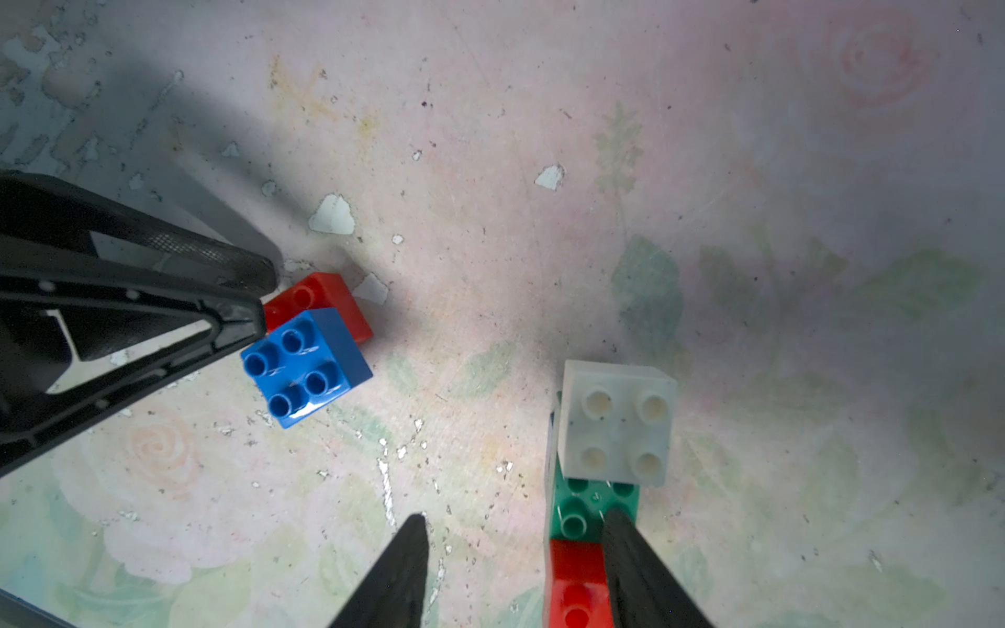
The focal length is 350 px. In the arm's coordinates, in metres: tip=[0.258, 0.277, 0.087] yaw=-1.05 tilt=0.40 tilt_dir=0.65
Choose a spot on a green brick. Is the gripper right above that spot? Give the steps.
Green brick: pixel (584, 500)
Where the gripper would land: (517, 425)
Offset right in the picture ~ 0.025 m
Offset up in the picture ~ -0.012 m
Picture right, in the arm's axes = (cos(yaw), sin(yaw)) = (cos(-1.05), sin(-1.05)) = (0.498, -0.867)
Picture up, in the arm's axes = (-sin(yaw), cos(yaw)) = (0.867, 0.498)
Move = offset right * picture right + offset up * picture up = 0.025 * (0.498, -0.867) + (-0.012) * (0.867, 0.498) = (0.002, -0.028) m
New position = tip + move = (0.258, 0.277) + (0.002, -0.028) = (0.260, 0.249) m
Length of the move = sqrt(0.002**2 + (-0.028)**2) = 0.028 m
Lined up (within 0.02 m)? 0.028 >= 0.02, so no
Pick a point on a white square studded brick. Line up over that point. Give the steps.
White square studded brick: pixel (615, 417)
Where the gripper would land: (517, 425)
Offset right in the picture ~ 0.031 m
Offset up in the picture ~ 0.024 m
Picture right, in the arm's axes = (cos(yaw), sin(yaw)) = (cos(-1.05), sin(-1.05)) = (0.498, -0.867)
Picture up, in the arm's axes = (-sin(yaw), cos(yaw)) = (0.867, 0.498)
Move = offset right * picture right + offset up * picture up = 0.031 * (0.498, -0.867) + 0.024 * (0.867, 0.498) = (0.036, -0.015) m
New position = tip + move = (0.258, 0.277) + (0.036, -0.015) = (0.294, 0.262) m
Length of the move = sqrt(0.036**2 + (-0.015)**2) = 0.039 m
Lined up before moving (within 0.02 m)? 0.039 >= 0.02, so no
